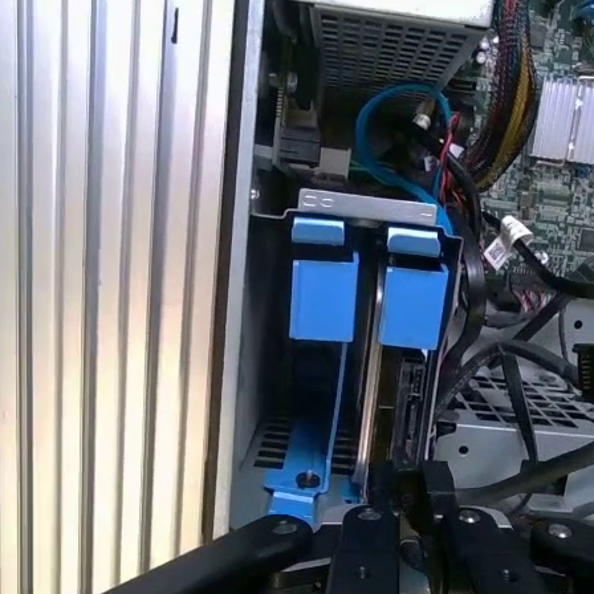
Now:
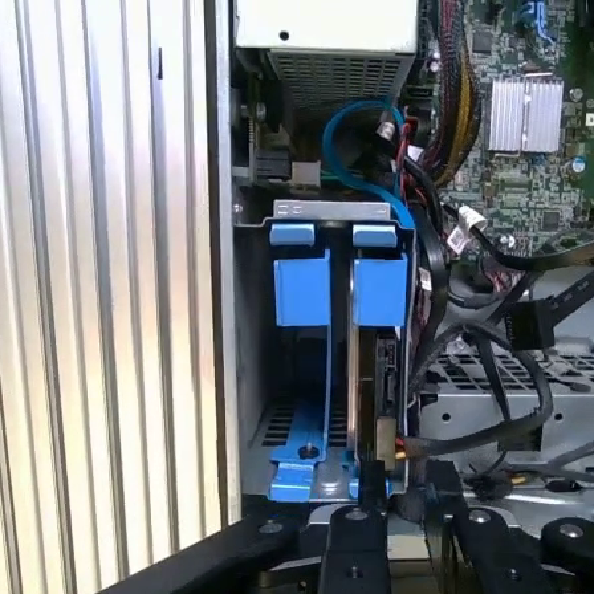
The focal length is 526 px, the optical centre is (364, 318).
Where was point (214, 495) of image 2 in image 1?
[193, 504]
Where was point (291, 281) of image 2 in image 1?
[311, 286]
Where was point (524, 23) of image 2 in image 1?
[583, 19]
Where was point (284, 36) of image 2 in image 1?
out of view
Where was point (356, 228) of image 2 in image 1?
[392, 231]
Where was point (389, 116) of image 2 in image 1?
[428, 106]
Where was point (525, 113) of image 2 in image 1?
[575, 119]
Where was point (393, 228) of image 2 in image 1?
[435, 235]
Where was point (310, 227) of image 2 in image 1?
[340, 225]
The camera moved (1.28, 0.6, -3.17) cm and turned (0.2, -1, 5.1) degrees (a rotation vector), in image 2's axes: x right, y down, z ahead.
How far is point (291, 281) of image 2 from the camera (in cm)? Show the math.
In image 1: (311, 286)
Lens distortion: small
With the camera's turn undone = (311, 286) rotated by (-0.2, 1, -5.1) degrees = (318, 292)
Disparity in x = 318 - 291 = 27 px
Pixels from centre = 318 - 364 = -46 px
Depth = (focal length * move right - pixels from centre * move ahead) / disparity = (526 * 1.28 - (-46) * (-3.17)) / 27 = (673.28 - 145.82) / 27 = 527.46 / 27 = 19.5 cm
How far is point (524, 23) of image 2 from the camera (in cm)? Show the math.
In image 1: (583, 19)
Lens distortion: small
With the camera's turn undone = (583, 19) rotated by (-0.2, 1, -5.1) degrees = (566, 1)
Disparity in x = 566 - 524 = 42 px
Pixels from centre = 566 - 364 = 202 px
Depth = (focal length * move right - pixels from centre * move ahead) / disparity = (526 * 1.28 - 202 * (-3.17)) / 42 = (673.28 - (-640.34)) / 42 = 1313.62 / 42 = 31.3 cm
